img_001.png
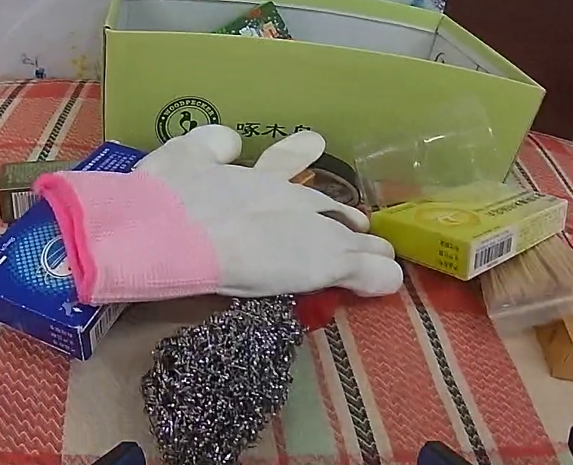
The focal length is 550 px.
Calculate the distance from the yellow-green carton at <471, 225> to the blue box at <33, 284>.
20.5 cm.
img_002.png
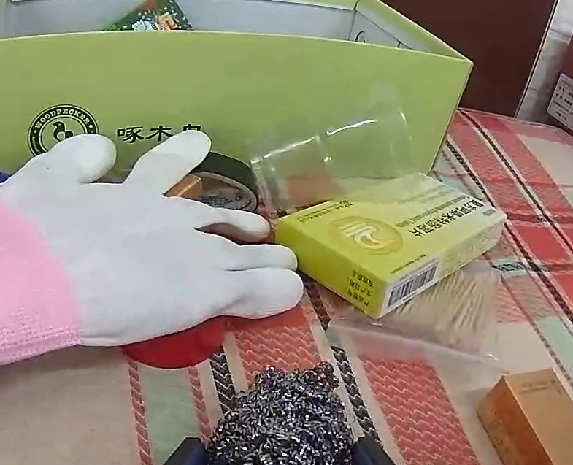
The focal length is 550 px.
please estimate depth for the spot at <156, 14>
35.1 cm.
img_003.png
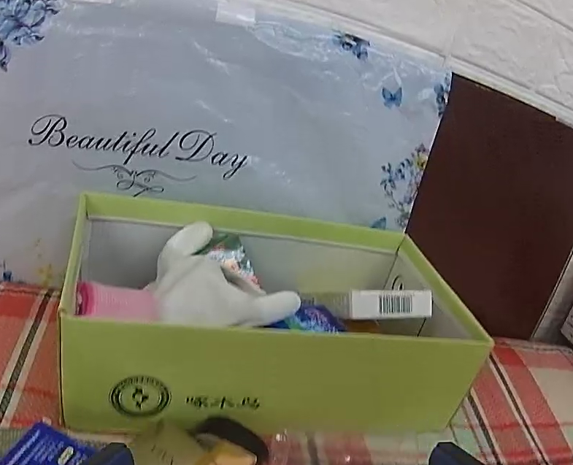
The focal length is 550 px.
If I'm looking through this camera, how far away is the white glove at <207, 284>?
35.0 cm.
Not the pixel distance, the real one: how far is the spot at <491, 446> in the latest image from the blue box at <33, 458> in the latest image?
33.3 cm.
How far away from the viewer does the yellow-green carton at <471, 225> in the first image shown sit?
26.6 cm.
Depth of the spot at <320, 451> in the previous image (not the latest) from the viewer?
13.2 cm.
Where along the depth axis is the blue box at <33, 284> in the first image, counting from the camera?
17.8 cm.
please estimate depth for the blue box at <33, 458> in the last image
22.7 cm.
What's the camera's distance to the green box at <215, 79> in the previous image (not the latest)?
26.4 cm.
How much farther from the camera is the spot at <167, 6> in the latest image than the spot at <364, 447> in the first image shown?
18.1 cm.
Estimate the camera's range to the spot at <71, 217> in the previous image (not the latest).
19.2 cm.
